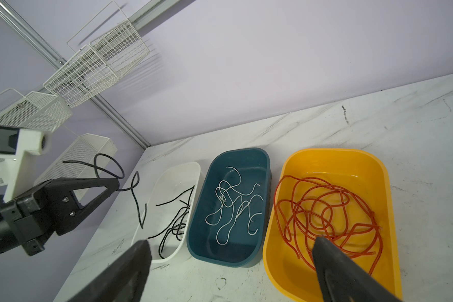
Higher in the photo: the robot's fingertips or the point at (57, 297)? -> The robot's fingertips are higher in the photo.
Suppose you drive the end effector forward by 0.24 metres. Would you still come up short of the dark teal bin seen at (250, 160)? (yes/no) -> Yes
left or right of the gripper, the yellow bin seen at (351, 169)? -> In the photo, the yellow bin seen at (351, 169) is found to the right of the gripper.
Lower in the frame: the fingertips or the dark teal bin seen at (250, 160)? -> The fingertips are lower in the frame.
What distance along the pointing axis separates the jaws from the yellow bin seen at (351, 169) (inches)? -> The gripper's remaining advance to be level with the yellow bin seen at (351, 169) is 8.6 inches.
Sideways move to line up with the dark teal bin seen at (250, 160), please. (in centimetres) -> The lateral move that lines the hand up with the dark teal bin seen at (250, 160) is 6.0 centimetres right.
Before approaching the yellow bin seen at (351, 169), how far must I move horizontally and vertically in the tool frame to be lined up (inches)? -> The in-plane displacement from the gripper axis to the yellow bin seen at (351, 169) amounts to 9.5 inches right and 3.8 inches down.
